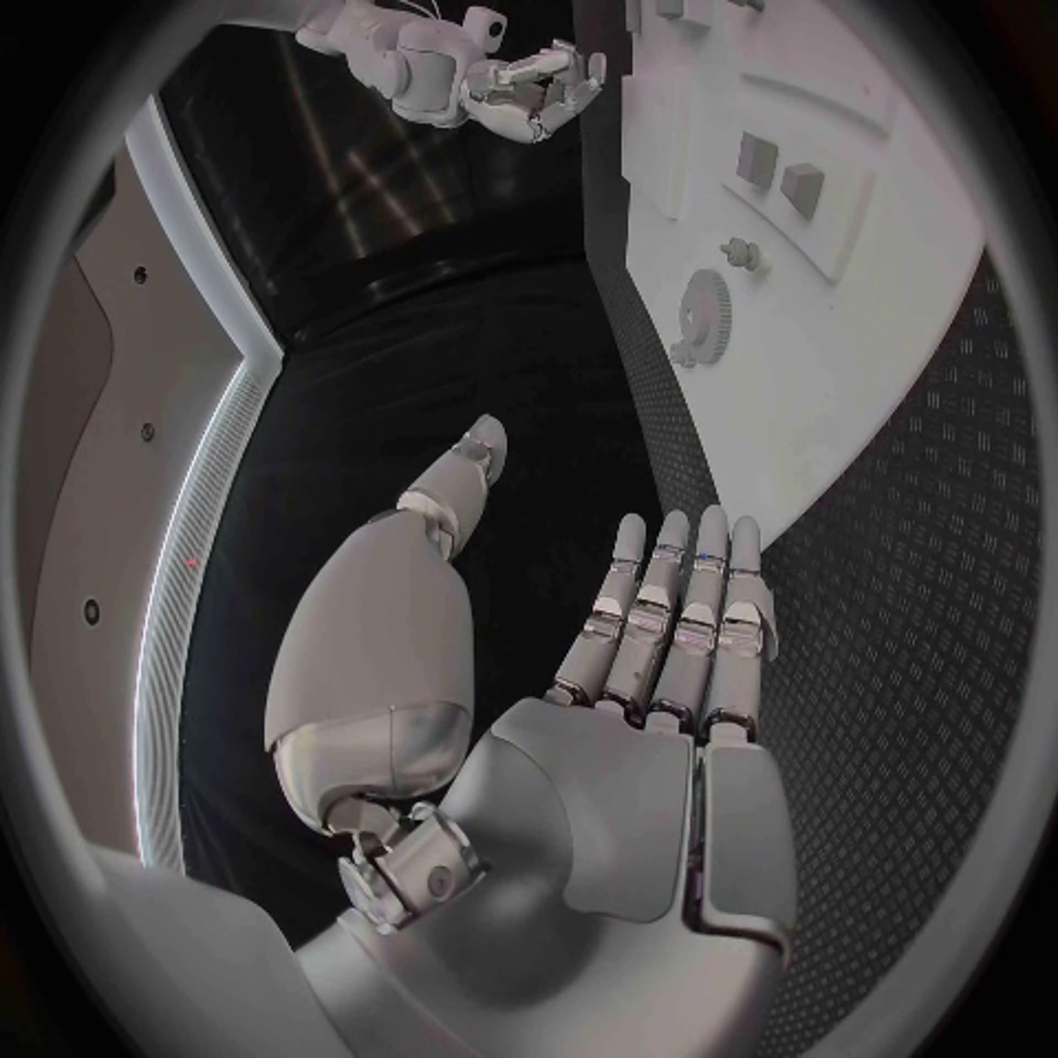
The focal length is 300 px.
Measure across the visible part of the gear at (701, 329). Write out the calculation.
Real span ≈ 6.7 cm
Edge pixels: (694, 366), (715, 271)
Apparent span = √((715 - 694)² + (366 - 271)²) = 97 px
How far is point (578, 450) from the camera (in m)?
0.85
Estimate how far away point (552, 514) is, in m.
0.80
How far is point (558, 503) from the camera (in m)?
0.81
